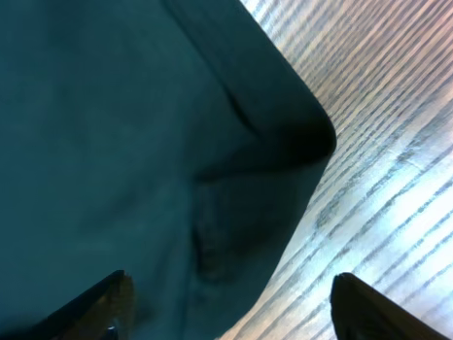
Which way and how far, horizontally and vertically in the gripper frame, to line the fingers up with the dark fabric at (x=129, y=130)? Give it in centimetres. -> 4.9 to the left, 2.8 up
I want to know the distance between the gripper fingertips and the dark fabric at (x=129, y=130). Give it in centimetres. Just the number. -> 9.2
